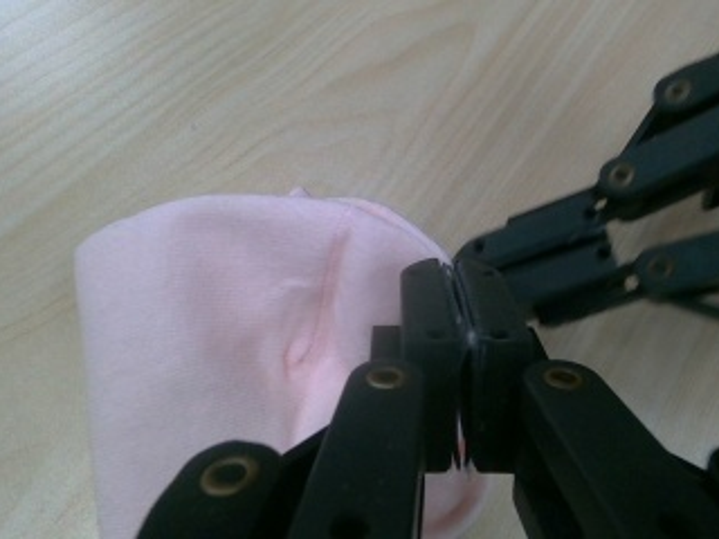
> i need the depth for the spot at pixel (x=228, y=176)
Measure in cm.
16 cm.
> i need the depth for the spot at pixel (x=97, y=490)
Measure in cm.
12 cm.
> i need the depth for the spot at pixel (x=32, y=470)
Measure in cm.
13 cm.
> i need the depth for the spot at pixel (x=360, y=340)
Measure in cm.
13 cm.
